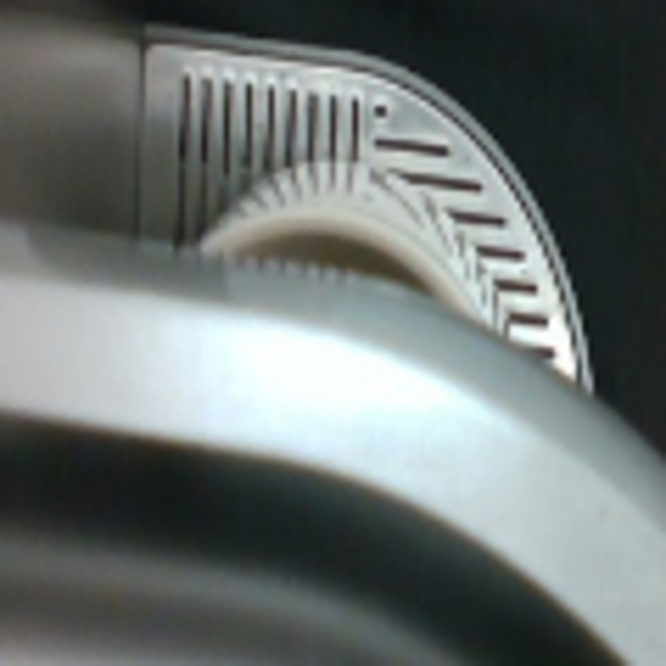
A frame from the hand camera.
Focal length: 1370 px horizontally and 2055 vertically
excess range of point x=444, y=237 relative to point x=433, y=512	26.1 centimeters
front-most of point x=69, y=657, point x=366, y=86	point x=69, y=657
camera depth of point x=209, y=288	10.1 centimeters
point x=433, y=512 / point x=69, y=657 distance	2.5 centimeters
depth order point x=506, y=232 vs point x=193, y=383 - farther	point x=506, y=232
